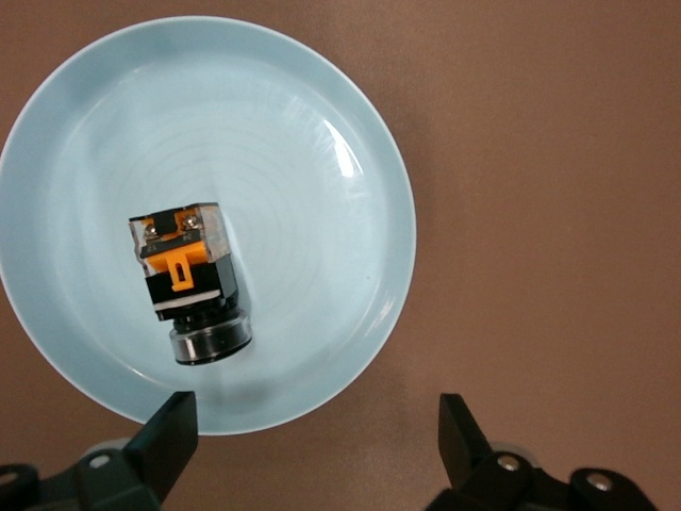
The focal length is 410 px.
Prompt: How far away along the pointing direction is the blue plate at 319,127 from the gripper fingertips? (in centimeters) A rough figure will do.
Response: 4 cm.

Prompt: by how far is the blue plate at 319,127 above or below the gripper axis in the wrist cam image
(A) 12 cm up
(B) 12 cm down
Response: A

